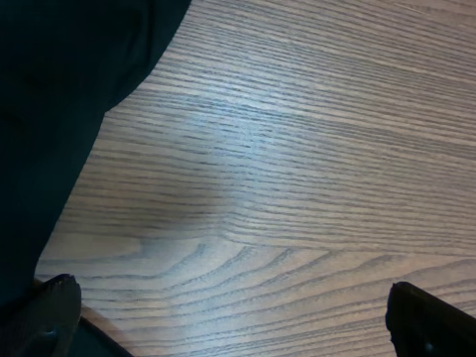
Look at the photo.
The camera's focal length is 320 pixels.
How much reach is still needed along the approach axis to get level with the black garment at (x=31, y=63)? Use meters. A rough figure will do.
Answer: 0.09 m.
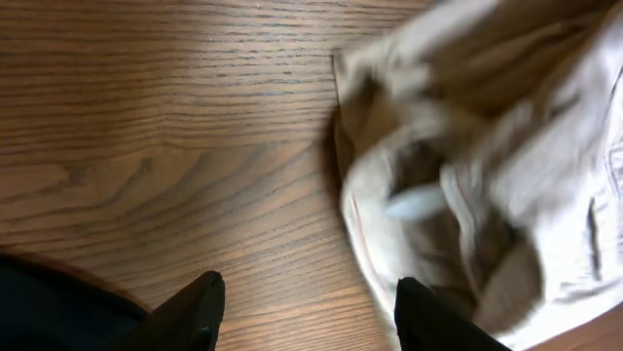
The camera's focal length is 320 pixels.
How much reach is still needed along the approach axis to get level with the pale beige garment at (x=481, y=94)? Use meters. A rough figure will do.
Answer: 0.13 m.
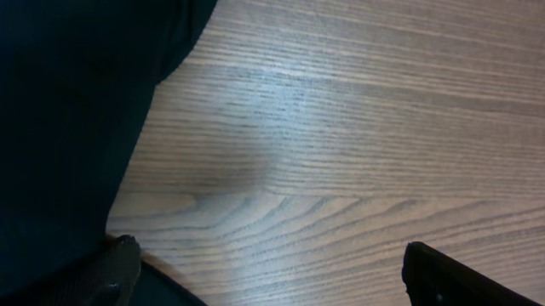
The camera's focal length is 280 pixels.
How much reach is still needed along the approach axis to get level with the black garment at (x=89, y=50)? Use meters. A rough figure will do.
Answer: 0.09 m.
